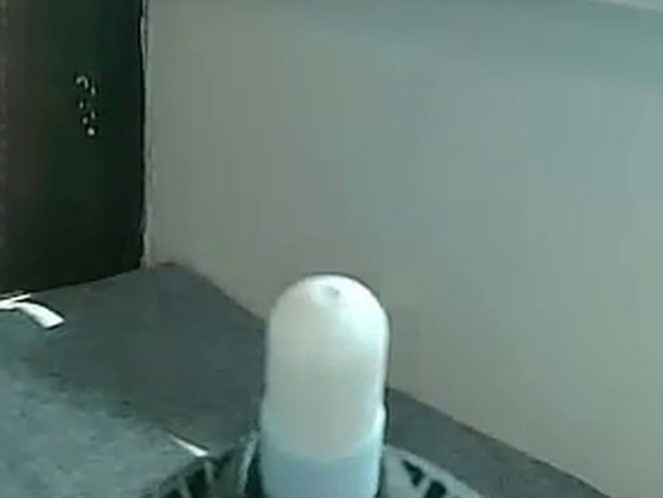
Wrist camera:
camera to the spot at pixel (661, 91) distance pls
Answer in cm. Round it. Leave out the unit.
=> 45
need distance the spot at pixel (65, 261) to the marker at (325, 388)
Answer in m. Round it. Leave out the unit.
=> 0.65
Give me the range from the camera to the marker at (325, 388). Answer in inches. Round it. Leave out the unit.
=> 4
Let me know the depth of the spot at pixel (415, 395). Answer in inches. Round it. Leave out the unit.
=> 24
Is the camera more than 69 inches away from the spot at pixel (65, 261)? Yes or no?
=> No.
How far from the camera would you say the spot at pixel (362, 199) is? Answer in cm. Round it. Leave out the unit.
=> 59
